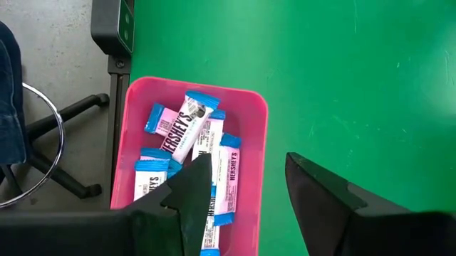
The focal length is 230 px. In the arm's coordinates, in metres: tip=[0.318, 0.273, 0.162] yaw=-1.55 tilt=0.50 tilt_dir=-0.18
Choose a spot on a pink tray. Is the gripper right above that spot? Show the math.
Pink tray: pixel (151, 89)
Spot straight below the gripper: (223, 160)
Error right in the image: about -0.073 m
Error up in the image: about 0.067 m
Image right, in the arm's axes = (cos(yaw), sin(yaw)) = (cos(-1.55), sin(-1.55)) = (0.021, -1.000)
Image up, in the arm's axes = (-sin(yaw), cos(yaw)) = (1.000, 0.021)
Move = error right * image right + error up * image up = -0.073 * (0.021, -1.000) + 0.067 * (1.000, 0.021) = (0.065, 0.074) m
Target = tip + move = (0.318, 0.273) + (0.065, 0.074) = (0.383, 0.347) m
Distance to move = sqrt(0.065^2 + 0.074^2) = 0.098 m
Lined up (within 0.02 m)? 0.098 >= 0.02, so no
